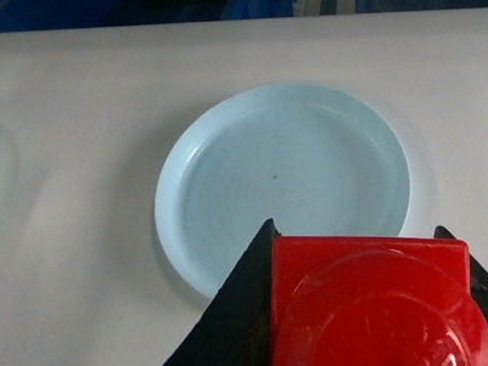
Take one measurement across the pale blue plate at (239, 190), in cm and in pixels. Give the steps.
Physical span ≈ 18.1 cm
Opposite edges: (155, 219), (397, 137)
Span in the image = √((397 − 155)² + (219 − 137)²) = 256 px
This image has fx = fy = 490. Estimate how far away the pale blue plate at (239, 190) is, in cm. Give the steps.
Distance from the camera = focal length × physical span ÷ span in the image = 490 × 18.1 ÷ 256 = 34.6 cm
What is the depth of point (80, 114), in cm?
42.6
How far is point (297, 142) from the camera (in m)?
0.380
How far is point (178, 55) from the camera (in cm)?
46.0
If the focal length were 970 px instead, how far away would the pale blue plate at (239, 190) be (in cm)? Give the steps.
Distance from the camera = focal length × physical span ÷ span in the image = 970 × 18.1 ÷ 256 = 68.6 cm
